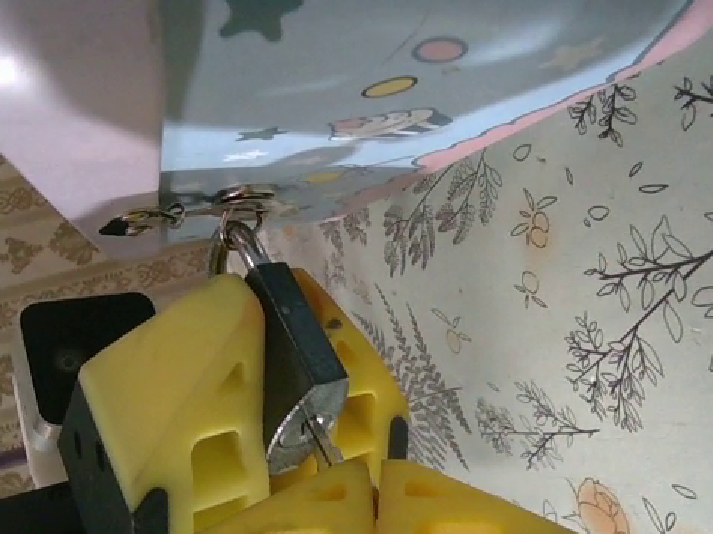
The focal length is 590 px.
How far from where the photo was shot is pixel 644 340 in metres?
0.108

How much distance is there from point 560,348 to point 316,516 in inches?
3.13

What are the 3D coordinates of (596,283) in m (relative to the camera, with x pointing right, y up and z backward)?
(0.048, -0.003, -0.116)

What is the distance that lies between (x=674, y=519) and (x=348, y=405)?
2.70 inches

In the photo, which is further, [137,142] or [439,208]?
[439,208]

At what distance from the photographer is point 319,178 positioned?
0.341ft

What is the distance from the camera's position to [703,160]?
0.086 metres

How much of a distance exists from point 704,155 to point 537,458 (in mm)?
98

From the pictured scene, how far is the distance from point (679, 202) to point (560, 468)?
0.271ft

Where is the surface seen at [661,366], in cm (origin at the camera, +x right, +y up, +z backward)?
(5.6, -1.8, -10.6)

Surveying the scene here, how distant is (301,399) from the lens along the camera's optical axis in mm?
98

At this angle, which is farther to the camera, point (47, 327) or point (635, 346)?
point (47, 327)

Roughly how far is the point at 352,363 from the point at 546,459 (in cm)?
6.9

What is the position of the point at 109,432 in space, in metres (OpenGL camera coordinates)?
(-0.043, -0.029, -0.102)

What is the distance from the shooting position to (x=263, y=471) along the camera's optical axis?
107mm

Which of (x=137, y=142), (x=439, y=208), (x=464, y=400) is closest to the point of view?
(x=137, y=142)

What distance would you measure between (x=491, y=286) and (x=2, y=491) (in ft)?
2.270

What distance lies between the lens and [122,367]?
109 millimetres

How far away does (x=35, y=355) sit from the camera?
17.3 centimetres

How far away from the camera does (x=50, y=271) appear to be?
72.6cm

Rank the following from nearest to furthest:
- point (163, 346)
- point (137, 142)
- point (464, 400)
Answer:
point (137, 142) < point (163, 346) < point (464, 400)

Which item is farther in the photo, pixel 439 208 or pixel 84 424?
pixel 439 208

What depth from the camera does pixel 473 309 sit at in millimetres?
166
